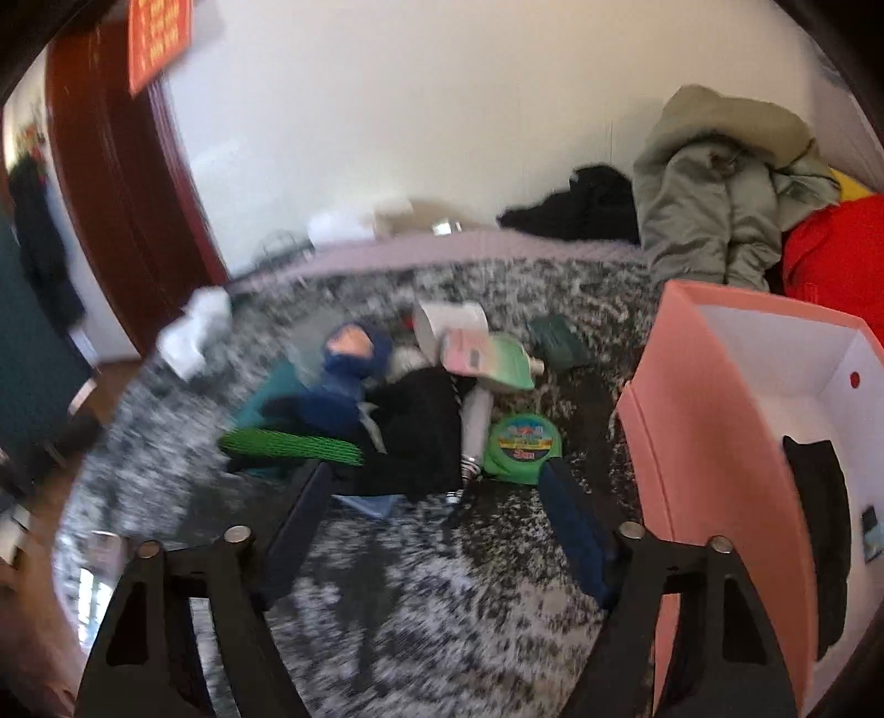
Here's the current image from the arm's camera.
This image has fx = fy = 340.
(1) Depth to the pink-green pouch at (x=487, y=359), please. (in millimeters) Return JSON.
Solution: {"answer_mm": 272}
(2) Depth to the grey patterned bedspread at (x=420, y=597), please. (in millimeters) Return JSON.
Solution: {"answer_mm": 185}
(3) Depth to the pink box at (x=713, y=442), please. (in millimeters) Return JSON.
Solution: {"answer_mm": 133}
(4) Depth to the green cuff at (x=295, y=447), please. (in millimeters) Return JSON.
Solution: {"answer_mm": 209}
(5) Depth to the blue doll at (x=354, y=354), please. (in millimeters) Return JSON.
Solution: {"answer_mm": 258}
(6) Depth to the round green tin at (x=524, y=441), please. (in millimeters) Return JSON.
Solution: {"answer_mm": 246}
